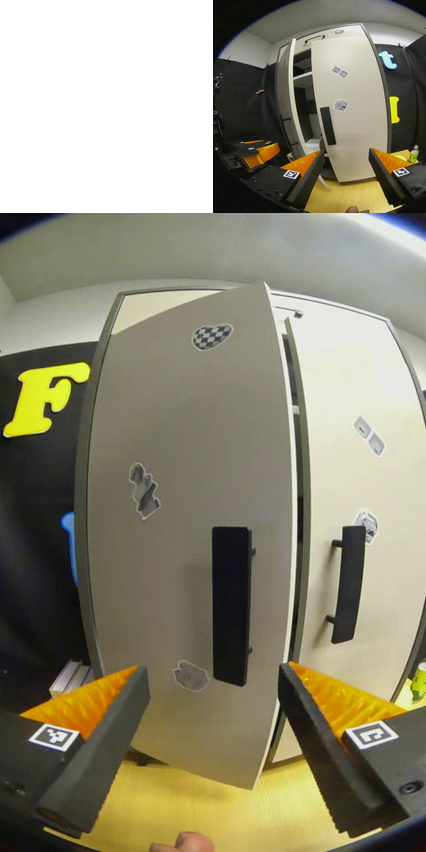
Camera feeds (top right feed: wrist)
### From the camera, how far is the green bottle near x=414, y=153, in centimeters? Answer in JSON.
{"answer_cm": 30.6}

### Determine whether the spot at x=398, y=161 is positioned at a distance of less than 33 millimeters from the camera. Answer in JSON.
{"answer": false}

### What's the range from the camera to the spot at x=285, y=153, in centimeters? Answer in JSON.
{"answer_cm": 109.0}

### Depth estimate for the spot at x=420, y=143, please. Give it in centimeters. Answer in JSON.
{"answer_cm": 50.1}

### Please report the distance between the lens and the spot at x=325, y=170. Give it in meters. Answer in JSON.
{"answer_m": 0.476}

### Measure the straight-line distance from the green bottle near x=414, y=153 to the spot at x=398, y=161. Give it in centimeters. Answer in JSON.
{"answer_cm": 63.0}

